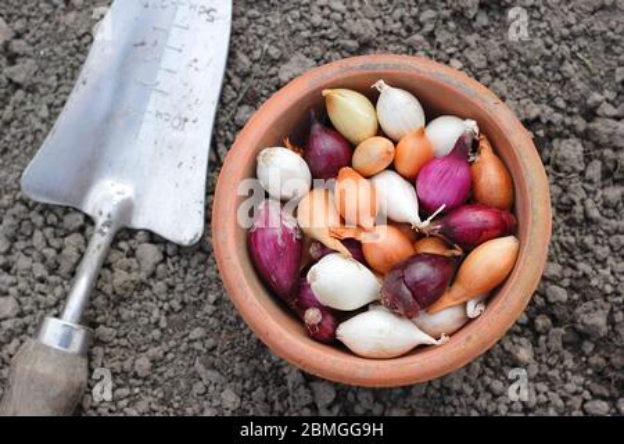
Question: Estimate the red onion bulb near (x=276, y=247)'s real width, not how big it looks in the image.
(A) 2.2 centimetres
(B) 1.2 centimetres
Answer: (A) 2.2 centimetres

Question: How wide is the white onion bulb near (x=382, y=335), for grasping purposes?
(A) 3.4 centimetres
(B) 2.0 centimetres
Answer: (B) 2.0 centimetres

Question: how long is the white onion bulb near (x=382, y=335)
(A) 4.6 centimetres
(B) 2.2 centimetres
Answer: (A) 4.6 centimetres

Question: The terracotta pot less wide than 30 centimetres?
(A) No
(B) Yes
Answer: (B) Yes

